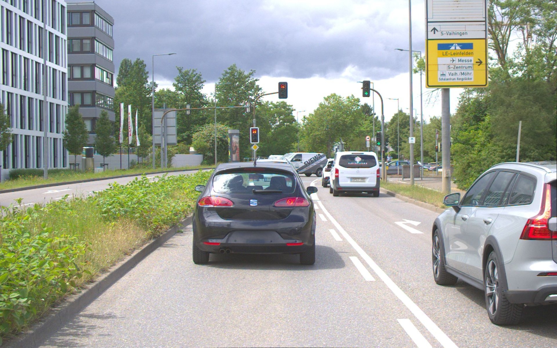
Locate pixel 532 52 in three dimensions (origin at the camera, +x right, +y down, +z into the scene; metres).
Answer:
(13.23, -6.08, 51.39)

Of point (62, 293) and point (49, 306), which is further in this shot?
point (62, 293)

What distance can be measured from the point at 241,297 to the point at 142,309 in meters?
1.28

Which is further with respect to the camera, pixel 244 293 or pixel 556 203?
pixel 244 293

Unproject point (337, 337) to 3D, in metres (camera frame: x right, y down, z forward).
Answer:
(0.52, 1.42, 8.52)

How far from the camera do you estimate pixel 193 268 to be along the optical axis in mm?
13681

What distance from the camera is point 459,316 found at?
9633 millimetres

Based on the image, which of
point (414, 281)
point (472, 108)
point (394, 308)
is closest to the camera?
point (394, 308)

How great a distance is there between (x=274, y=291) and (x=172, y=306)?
1657 millimetres

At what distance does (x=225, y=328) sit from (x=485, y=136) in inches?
1906

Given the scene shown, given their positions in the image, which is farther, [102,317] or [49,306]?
[102,317]

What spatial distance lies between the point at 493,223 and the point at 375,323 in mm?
1534

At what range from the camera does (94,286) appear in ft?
34.0

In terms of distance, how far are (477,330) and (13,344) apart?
403 cm

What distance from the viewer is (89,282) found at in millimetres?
9478

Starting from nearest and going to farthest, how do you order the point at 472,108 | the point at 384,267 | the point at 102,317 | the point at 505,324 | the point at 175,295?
the point at 505,324 → the point at 102,317 → the point at 175,295 → the point at 384,267 → the point at 472,108

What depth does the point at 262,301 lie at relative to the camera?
10565mm

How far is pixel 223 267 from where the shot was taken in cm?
1371

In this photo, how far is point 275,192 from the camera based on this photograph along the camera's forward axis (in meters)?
14.7

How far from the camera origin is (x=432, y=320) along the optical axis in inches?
371

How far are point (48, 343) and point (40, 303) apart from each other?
73cm

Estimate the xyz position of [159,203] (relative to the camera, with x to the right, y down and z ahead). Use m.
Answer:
(-2.21, 0.62, 18.76)

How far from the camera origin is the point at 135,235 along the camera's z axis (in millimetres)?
14777
